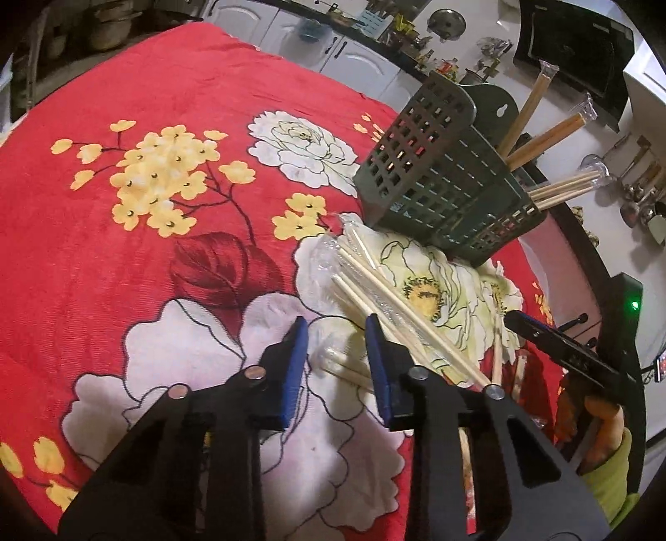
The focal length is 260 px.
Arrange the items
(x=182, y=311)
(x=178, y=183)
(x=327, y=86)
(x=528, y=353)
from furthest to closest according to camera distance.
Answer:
(x=327, y=86), (x=528, y=353), (x=178, y=183), (x=182, y=311)

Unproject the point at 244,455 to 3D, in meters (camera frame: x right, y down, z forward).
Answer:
(-0.021, 0.045, 0.045)

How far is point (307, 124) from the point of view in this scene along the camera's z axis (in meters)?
0.23

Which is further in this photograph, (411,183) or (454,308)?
(454,308)

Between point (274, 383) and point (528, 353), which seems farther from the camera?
point (528, 353)

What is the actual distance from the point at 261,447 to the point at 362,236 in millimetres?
138

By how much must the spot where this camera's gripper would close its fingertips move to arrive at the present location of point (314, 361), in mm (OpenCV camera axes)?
(-8, 7, -24)

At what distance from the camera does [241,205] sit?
0.442 ft

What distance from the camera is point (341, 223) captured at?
0.17 meters

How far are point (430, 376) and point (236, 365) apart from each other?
0.07 m

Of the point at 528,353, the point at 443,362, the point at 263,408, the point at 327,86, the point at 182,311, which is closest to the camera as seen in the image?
the point at 263,408

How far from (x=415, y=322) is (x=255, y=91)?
266 mm

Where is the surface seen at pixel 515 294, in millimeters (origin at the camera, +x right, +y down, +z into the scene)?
(247, 40, 282)

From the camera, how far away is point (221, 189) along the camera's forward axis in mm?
133

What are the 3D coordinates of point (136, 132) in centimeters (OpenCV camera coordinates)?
(-13.0, -8.8, 11.5)

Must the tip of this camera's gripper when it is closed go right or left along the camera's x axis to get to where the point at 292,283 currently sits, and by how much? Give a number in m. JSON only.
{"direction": "left", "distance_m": 0.019}

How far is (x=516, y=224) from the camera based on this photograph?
0.21 metres

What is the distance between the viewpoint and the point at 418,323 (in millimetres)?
148

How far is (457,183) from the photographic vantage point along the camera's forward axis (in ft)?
0.53

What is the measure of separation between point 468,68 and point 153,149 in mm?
2230

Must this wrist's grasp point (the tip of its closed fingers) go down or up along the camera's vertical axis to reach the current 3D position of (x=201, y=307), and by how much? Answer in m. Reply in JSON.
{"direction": "up", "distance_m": 0.018}

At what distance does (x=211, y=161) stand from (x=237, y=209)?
0.140ft

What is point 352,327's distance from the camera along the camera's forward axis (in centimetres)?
12.6

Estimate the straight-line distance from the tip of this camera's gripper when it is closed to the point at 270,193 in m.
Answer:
0.09

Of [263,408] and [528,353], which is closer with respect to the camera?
[263,408]

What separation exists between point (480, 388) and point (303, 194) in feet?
0.64

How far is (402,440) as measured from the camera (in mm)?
103
